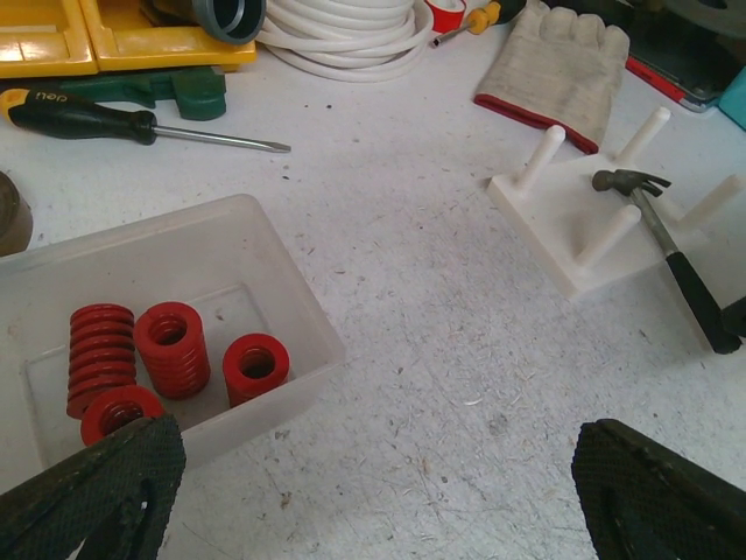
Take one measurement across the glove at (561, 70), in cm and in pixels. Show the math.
Physical size ≈ 13.0 cm
Edges: (505, 45), (615, 94)
Apparent size = √((615 - 505)² + (94 - 45)²) = 120 px
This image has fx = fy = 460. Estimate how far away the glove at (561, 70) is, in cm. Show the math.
Depth = focal length · physical size / apparent size = 460 · 13.0 / 120 = 49.8 cm
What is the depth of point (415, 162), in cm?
38.6
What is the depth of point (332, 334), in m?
0.206
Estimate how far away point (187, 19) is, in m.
0.355
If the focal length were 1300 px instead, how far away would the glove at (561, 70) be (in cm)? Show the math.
Depth = focal length · physical size / apparent size = 1300 · 13.0 / 120 = 140.8 cm
